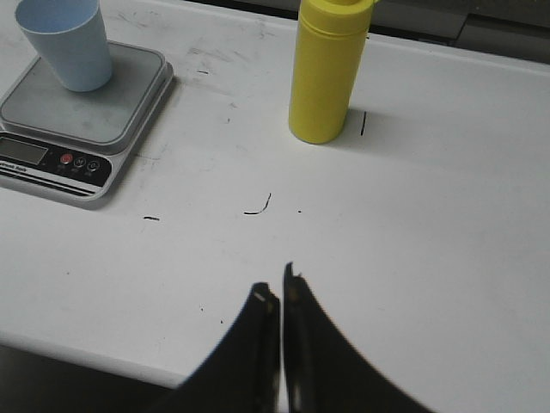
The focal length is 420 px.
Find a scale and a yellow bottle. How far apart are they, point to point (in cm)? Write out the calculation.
Scale: at (67, 141), depth ≈ 43.3 cm
Yellow bottle: at (333, 26), depth ≈ 34.3 cm
Difference across the image ≈ 26.9 cm
Depth difference = 43.3 - 34.3 = 9.0 cm
Straight-line distance = √(difference across the image² + depth difference²) = √(26.9² + 9.0²) = 28.4 cm
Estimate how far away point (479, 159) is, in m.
0.48
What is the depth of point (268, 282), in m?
0.39
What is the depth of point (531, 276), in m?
0.40
